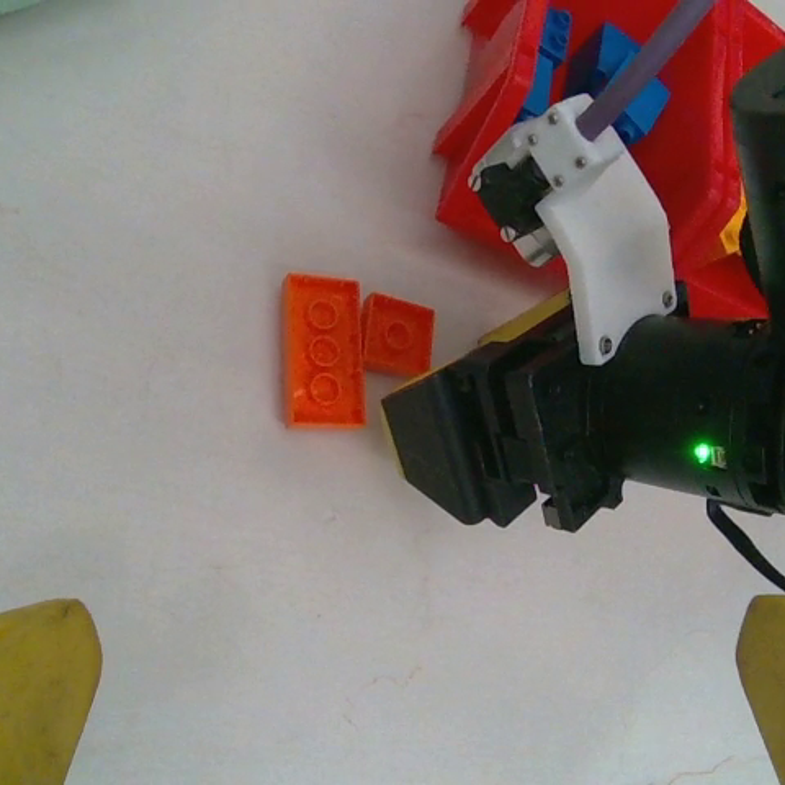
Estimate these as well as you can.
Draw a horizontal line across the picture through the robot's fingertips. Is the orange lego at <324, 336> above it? Yes.
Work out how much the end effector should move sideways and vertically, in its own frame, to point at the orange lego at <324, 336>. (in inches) 1.5 inches to the left, 1.0 inches down.
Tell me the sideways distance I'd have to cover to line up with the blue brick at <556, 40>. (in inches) 3.1 inches to the right.
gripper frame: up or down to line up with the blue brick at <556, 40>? Up.
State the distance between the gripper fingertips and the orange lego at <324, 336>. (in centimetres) 19.0 centimetres.
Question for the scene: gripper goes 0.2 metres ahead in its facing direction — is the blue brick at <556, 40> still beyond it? Yes.
